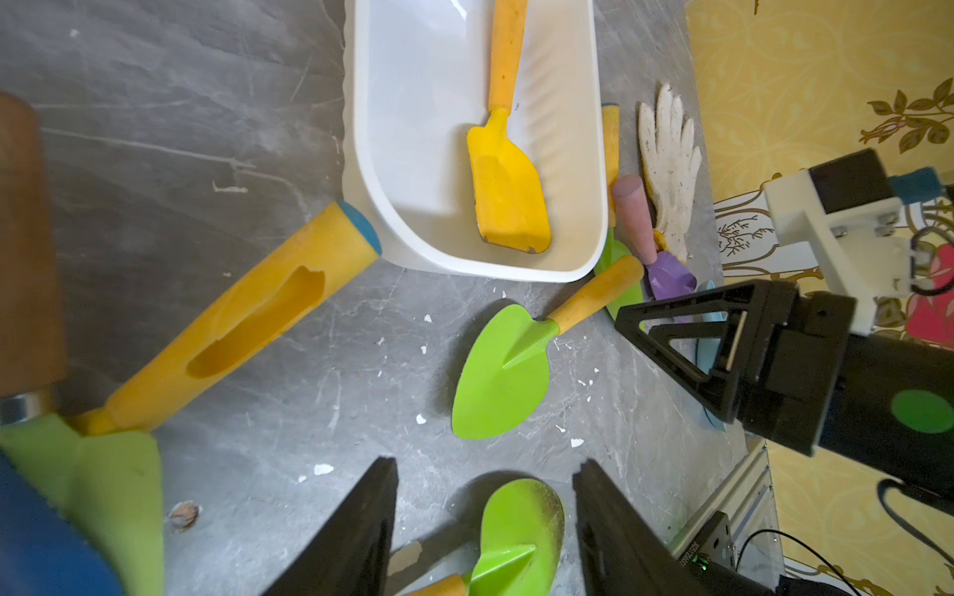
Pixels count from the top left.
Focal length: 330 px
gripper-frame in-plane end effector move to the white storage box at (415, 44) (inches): 1.6 to the left and 4.9 up
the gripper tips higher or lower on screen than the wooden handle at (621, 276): lower
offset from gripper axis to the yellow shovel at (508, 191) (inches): 0.9 to the right and 1.6 up
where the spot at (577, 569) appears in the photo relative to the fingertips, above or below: below
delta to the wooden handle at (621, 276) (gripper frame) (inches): 4.9 to the right, 1.3 down and 7.8 forward
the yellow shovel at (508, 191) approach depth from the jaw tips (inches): 7.0
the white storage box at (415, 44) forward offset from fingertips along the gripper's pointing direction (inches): 8.0
